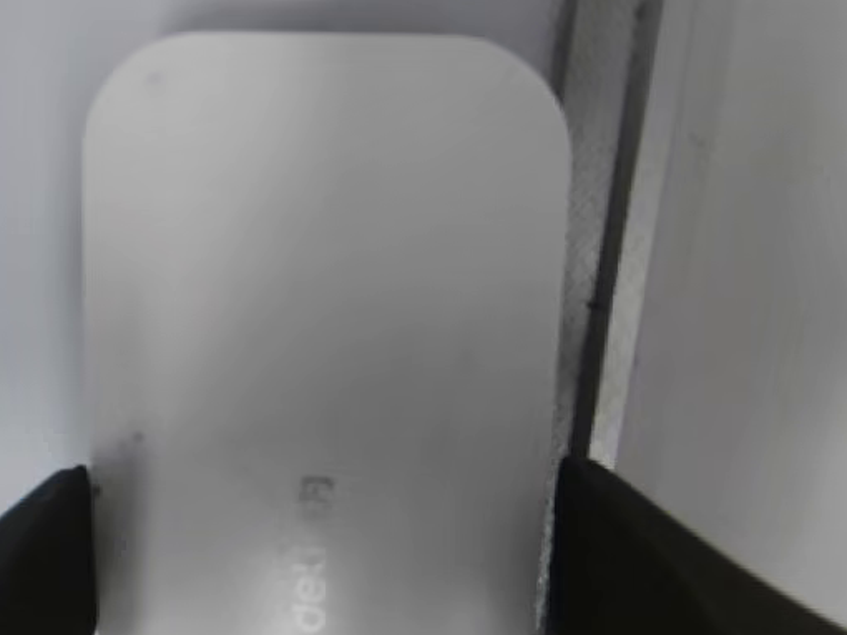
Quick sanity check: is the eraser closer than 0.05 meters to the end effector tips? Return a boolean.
True
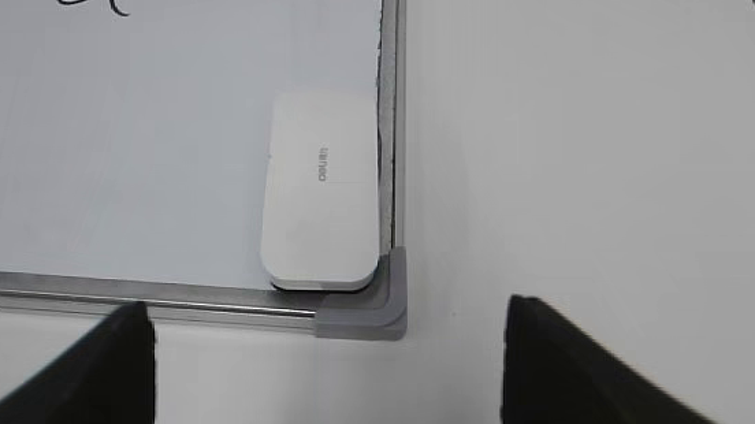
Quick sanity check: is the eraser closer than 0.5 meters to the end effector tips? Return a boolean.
True
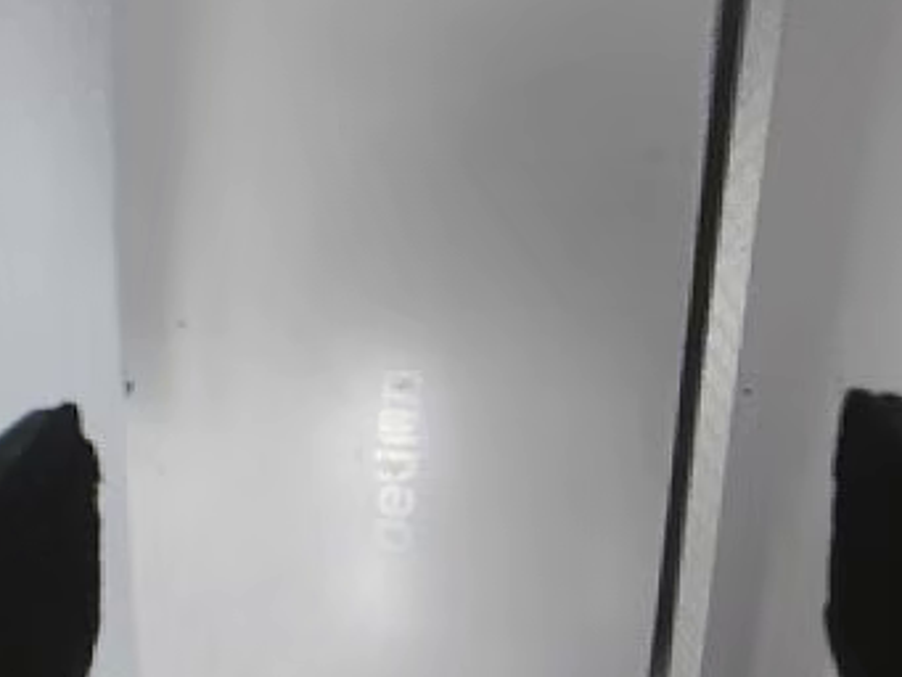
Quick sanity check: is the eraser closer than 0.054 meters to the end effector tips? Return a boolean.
True
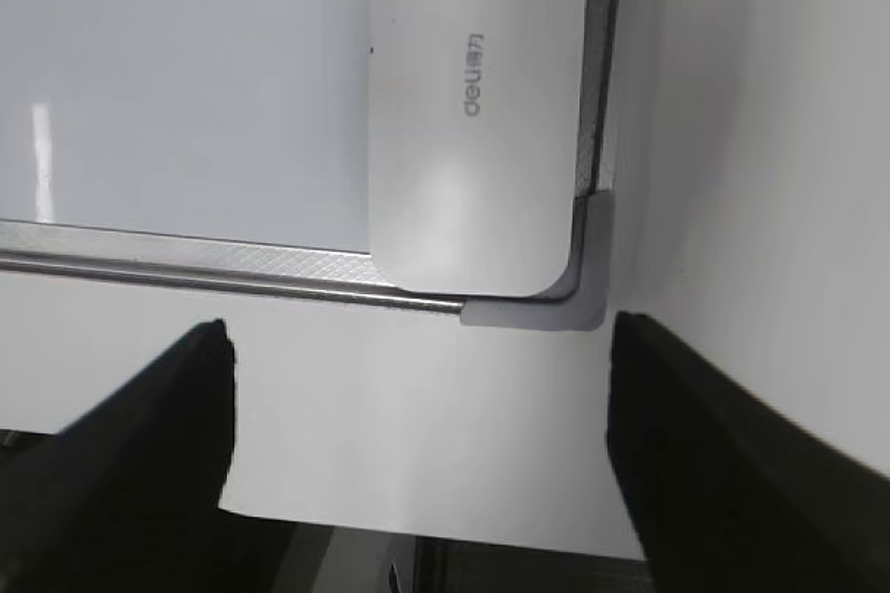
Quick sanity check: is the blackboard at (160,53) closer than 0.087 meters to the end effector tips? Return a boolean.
False
